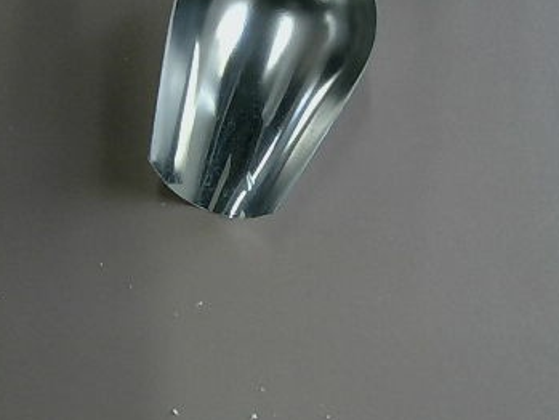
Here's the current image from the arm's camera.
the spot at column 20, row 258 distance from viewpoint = 38.3 cm
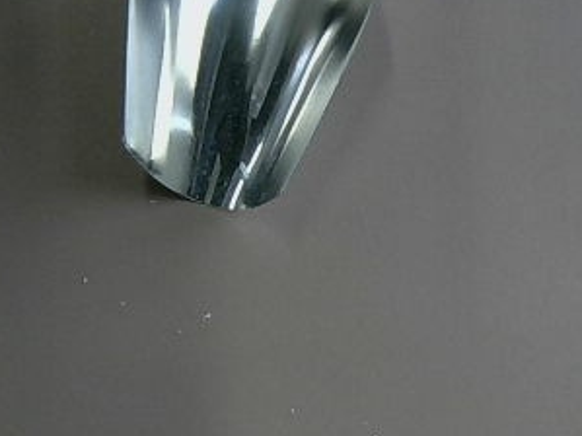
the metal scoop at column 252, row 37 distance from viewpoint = 37.4 cm
